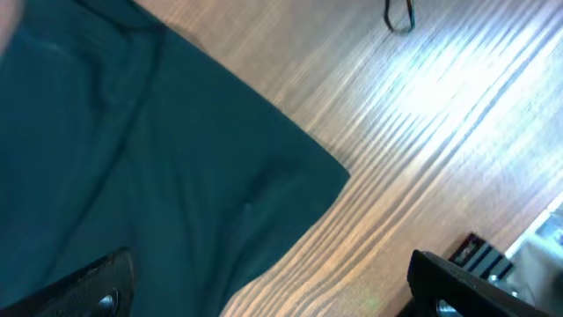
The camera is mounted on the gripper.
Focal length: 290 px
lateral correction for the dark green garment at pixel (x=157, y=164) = Left
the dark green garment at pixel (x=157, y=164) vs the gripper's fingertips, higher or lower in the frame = Higher
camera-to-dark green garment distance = 25 cm
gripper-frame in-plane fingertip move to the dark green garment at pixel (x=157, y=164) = 11 cm left and 4 cm down
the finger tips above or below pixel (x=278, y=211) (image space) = Below
